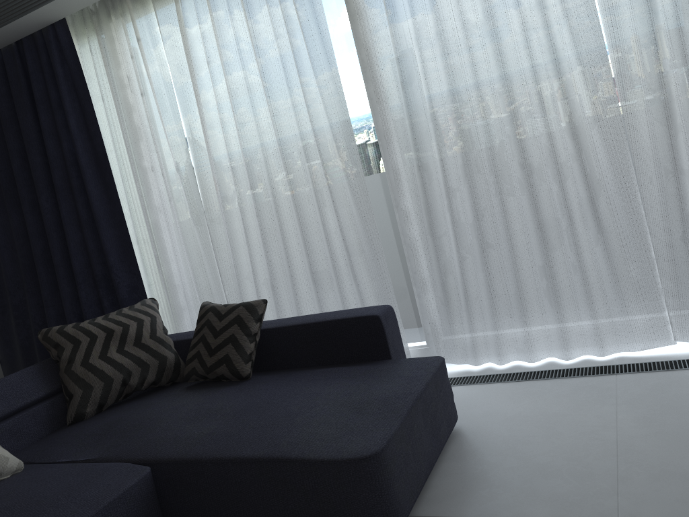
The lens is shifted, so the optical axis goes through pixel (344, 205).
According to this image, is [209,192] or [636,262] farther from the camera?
[209,192]

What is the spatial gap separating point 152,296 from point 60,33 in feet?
6.01

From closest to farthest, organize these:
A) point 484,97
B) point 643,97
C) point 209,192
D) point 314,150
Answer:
1. point 643,97
2. point 484,97
3. point 314,150
4. point 209,192

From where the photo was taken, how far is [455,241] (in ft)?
9.88

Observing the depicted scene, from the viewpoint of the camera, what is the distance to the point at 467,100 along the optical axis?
293 cm

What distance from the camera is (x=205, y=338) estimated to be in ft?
9.30

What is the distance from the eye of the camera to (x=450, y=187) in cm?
300

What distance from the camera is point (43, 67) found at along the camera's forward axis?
4.00 meters

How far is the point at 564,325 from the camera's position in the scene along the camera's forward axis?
9.30 ft

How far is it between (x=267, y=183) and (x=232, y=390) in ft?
4.39

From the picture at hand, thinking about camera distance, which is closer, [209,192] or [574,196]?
[574,196]

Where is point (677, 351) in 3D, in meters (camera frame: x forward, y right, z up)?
(2.68, 1.50, -0.66)

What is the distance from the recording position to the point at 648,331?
272 cm

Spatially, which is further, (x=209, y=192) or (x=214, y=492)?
(x=209, y=192)

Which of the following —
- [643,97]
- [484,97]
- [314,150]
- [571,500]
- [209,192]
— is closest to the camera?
[571,500]

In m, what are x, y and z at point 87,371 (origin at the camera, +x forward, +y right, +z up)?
(2.76, -1.19, -0.77)

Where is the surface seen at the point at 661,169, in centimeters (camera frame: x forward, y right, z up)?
(263, 140, 16)

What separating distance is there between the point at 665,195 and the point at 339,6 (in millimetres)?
1910

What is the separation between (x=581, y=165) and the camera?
2700 mm

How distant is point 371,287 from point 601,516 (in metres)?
1.79

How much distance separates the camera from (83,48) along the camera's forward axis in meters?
3.94

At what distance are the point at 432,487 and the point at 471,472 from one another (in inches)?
5.9

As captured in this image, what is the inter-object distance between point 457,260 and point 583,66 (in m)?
1.09
